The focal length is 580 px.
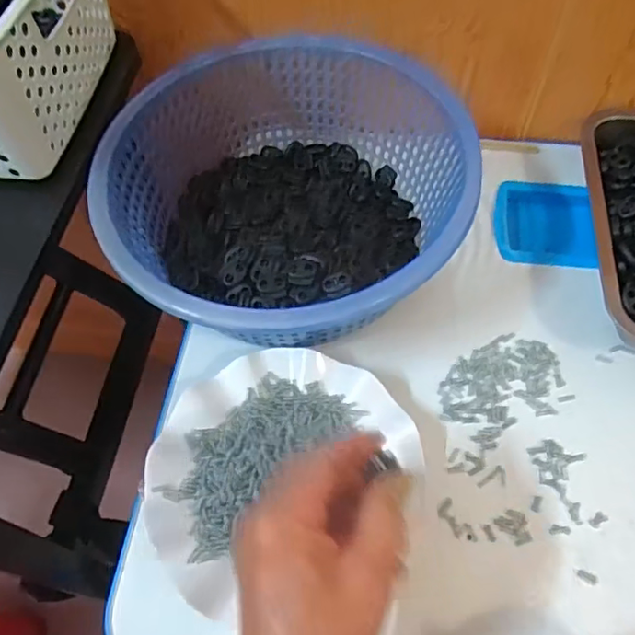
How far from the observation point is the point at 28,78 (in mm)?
377

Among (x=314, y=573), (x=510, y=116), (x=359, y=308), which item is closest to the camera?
(x=314, y=573)

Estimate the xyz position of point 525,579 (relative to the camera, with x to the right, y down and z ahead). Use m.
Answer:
(0.132, 0.165, 0.369)

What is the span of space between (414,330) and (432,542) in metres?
0.160

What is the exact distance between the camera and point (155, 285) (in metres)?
0.372

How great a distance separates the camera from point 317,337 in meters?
0.423

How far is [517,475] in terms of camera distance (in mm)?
403

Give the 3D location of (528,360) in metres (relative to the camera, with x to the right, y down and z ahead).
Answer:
(0.161, 0.033, 0.447)

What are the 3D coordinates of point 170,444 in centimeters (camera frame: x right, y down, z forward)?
(-10.1, 8.8, 40.4)

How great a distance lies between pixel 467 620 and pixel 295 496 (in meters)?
0.178

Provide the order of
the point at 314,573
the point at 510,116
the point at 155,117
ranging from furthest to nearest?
the point at 510,116, the point at 155,117, the point at 314,573

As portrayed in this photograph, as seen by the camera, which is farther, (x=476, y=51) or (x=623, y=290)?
(x=476, y=51)

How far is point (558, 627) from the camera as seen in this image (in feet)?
1.162

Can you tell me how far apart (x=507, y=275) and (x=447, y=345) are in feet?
0.284

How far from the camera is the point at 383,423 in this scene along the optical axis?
0.409 m

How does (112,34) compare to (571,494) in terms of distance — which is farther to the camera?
(112,34)

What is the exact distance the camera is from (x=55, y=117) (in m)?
0.415

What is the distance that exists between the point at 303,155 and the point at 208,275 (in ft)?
0.532

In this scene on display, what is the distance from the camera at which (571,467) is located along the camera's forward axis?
1.328ft

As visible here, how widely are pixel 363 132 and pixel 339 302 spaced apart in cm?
22.9

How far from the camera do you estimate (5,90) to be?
0.366 m

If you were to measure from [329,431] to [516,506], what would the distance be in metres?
0.135
